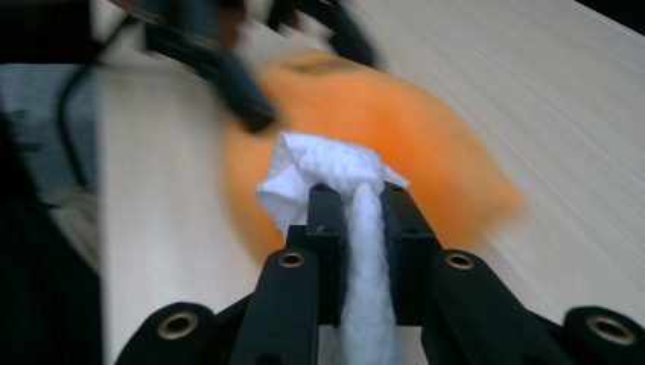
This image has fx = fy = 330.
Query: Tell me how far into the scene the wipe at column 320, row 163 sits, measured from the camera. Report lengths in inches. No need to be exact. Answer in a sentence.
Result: The depth at the wipe at column 320, row 163 is 4 inches.
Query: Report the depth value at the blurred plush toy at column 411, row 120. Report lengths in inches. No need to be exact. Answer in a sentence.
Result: The z-distance from the camera to the blurred plush toy at column 411, row 120 is 5 inches.
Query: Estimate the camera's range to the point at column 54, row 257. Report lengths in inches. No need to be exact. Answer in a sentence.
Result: The camera sees the point at column 54, row 257 at a depth of 10 inches.
